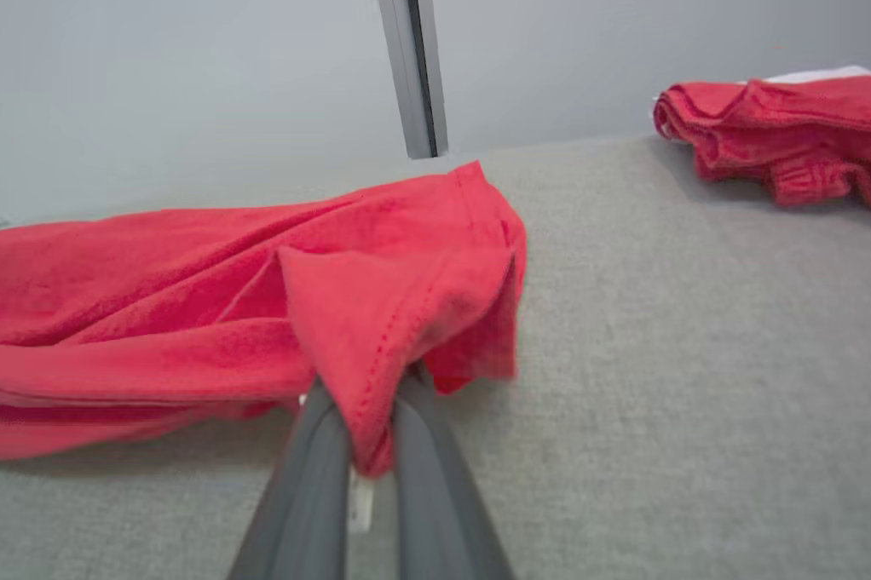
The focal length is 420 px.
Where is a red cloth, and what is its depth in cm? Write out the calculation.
Location: (820, 137)
Edge pixels: (789, 84), (789, 204)
Apparent size = 204 - 84 = 120 px
True size ≈ 5.6 cm
Distance from the camera = focal length × true size / apparent size = 420 × 5.6 / 120 = 19.6 cm
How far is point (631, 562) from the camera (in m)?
0.113
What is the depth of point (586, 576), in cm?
11.3
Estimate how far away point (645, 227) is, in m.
0.215
